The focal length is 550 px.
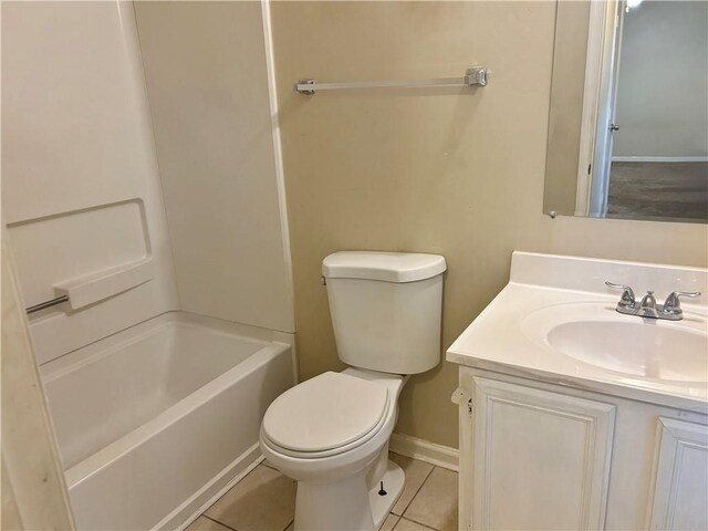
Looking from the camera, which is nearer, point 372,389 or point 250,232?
point 372,389

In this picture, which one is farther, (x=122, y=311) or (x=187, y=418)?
(x=122, y=311)

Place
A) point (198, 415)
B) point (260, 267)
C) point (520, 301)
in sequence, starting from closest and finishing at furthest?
1. point (520, 301)
2. point (198, 415)
3. point (260, 267)

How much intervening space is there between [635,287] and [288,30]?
1.38 metres

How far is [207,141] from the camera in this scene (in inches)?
84.8

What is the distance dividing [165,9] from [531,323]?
174 cm

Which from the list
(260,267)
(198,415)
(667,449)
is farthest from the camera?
(260,267)

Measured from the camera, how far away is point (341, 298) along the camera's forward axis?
1896 millimetres

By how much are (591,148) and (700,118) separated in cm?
27

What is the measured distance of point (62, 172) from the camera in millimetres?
1984

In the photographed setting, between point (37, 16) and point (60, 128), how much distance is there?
37 centimetres

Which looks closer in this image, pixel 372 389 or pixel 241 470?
pixel 372 389

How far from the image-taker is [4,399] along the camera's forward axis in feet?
1.39

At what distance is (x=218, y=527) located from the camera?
1854mm

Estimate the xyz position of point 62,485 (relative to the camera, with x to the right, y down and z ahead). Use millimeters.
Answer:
(-264, 199, 497)

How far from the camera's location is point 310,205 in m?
2.06

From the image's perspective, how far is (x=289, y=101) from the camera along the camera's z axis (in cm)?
198

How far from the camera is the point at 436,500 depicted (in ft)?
6.31

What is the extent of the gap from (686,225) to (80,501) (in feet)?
5.98

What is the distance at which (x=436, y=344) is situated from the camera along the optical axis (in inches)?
74.9

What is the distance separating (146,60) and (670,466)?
2.19m

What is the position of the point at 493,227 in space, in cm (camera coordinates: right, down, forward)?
(44, -12, 174)

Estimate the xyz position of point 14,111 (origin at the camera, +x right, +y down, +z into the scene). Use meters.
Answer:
(-1.13, -0.51, 1.82)
